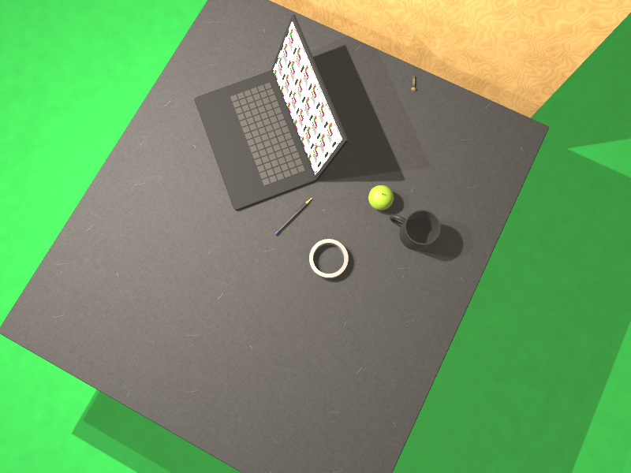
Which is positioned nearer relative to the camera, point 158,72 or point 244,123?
point 244,123

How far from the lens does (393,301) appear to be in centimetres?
116.5

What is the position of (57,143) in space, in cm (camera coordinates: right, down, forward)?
(-110.5, -39.6, 205.8)

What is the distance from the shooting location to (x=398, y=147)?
124.3 cm

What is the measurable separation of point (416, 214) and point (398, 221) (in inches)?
1.97

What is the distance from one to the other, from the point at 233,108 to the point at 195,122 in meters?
0.107

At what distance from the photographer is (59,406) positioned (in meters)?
1.842

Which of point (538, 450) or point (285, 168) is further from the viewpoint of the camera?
point (538, 450)

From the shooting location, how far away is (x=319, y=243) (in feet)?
3.844

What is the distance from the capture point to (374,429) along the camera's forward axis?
3.631 ft

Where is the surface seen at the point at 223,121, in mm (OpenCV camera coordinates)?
(-239, -301, 1254)

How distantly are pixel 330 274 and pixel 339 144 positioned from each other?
12.19 inches

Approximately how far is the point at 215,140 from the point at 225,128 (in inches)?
1.58

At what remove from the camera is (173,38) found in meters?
2.151

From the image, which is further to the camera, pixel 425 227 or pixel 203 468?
pixel 203 468

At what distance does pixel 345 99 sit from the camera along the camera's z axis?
127.3cm

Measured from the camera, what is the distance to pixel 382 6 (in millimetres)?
1464
